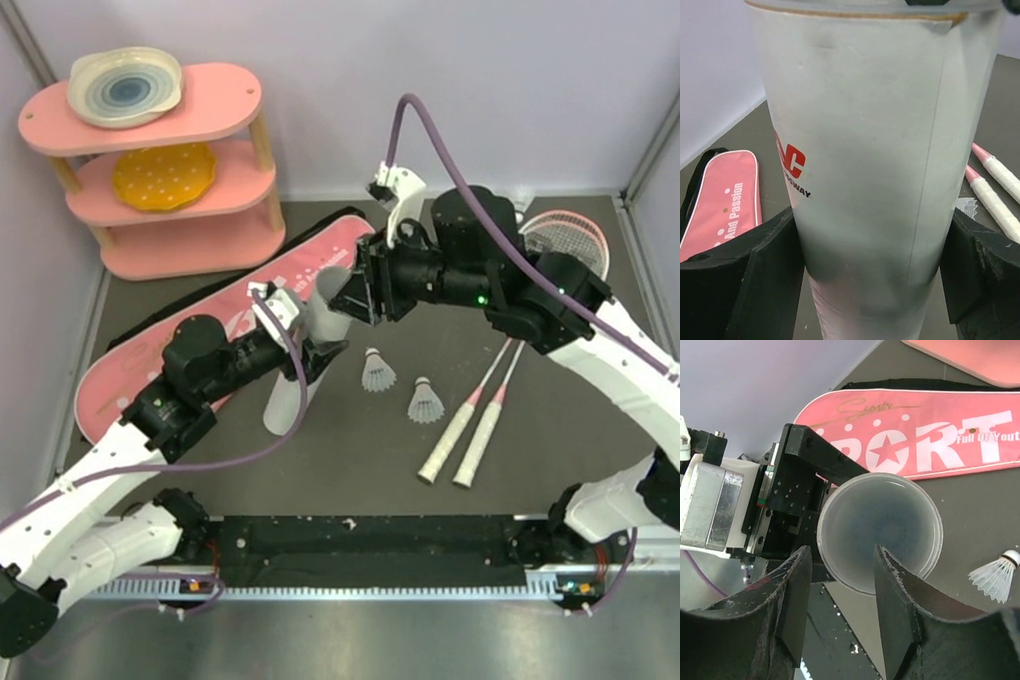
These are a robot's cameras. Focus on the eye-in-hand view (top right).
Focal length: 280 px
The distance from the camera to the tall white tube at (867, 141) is 7 cm.
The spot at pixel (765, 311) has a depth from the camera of 9 cm.
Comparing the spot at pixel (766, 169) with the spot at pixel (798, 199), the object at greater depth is the spot at pixel (766, 169).
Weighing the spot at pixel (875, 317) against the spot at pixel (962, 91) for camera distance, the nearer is the spot at pixel (962, 91).
